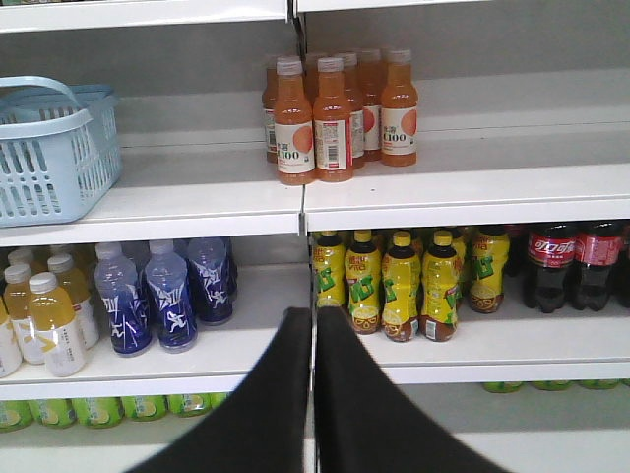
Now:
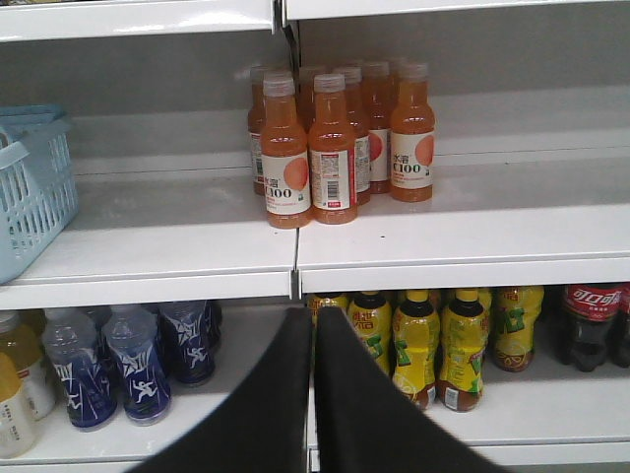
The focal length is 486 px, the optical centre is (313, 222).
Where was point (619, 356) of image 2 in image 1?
[577, 301]
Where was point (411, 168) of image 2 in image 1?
[398, 138]
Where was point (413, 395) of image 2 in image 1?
[399, 326]
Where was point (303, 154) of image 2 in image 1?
[309, 123]
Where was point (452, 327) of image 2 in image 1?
[430, 267]
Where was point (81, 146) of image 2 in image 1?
[123, 121]
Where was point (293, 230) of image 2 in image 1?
[300, 186]
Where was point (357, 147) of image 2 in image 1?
[353, 119]
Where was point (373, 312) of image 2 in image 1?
[366, 256]
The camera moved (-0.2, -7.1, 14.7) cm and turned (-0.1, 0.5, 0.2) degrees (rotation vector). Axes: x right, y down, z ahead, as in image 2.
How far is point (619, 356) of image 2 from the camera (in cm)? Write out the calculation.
Same point in image 1: (577, 301)
Lens distortion: small
Without the rotation = (577, 301) rotated by (0.1, -0.5, -0.2) degrees = (572, 299)
Shift in y = 299 - 356 = -57 px
Pixels from centre = 299 - 222 = 77 px
Depth = (focal length · move down - pixels from centre · move ahead) / shift = (486 · (-7.1) - 77 · 14.7) / (-57) = (-3450.6 - 1131.9) / (-57) = -4582.5 / (-57) = 80.4 cm
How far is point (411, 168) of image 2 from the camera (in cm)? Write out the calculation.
Same point in image 1: (398, 138)
Lens distortion: small
Without the rotation = (398, 138) rotated by (0.1, -0.5, -0.2) degrees = (393, 137)
Shift in y = 137 - 168 = -31 px
Pixels from centre = 137 - 222 = -85 px
Depth = (focal length · move down - pixels from centre · move ahead) / shift = (486 · (-7.1) - (-85) · 14.7) / (-31) = (-3450.6 - (-1249.5)) / (-31) = -2201.1 / (-31) = 71.0 cm
